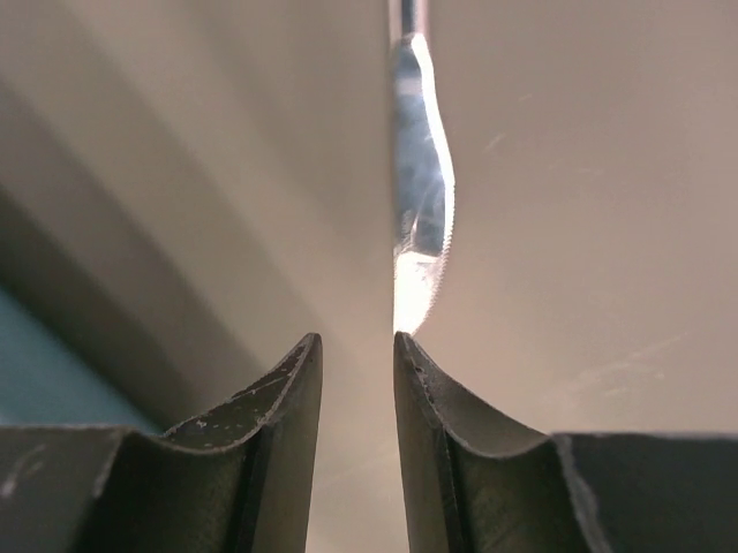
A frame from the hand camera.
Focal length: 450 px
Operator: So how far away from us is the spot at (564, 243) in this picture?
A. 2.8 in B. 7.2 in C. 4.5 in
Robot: B.
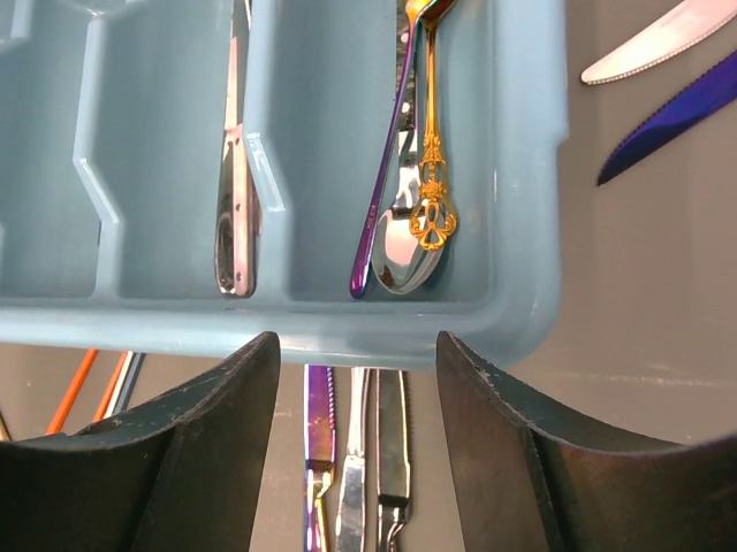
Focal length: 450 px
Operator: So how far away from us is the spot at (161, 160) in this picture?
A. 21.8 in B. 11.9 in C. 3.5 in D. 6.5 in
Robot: B.
